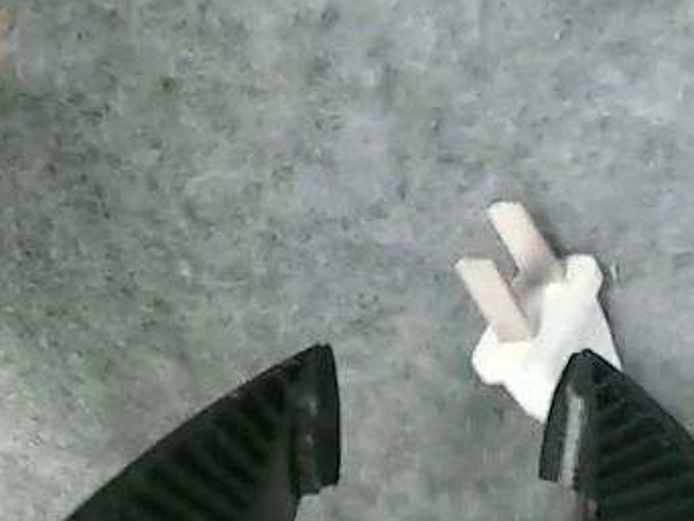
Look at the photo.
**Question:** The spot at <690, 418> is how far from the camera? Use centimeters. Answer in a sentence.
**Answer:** The distance between the camera and the spot at <690, 418> comes out to 15cm.

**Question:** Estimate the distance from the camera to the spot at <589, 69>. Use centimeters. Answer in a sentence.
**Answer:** The estimated depth of the spot at <589, 69> from the camera is 13cm.

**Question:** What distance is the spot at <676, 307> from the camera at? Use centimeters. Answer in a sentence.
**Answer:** The z-distance from the camera to the spot at <676, 307> is 14cm.

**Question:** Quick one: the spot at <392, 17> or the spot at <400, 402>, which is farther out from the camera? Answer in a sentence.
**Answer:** For the spot at <400, 402> versus the spot at <392, 17>, the deeper object is the spot at <400, 402>.

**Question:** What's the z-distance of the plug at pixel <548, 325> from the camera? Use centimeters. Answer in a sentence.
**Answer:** The depth of the plug at pixel <548, 325> is 15cm.

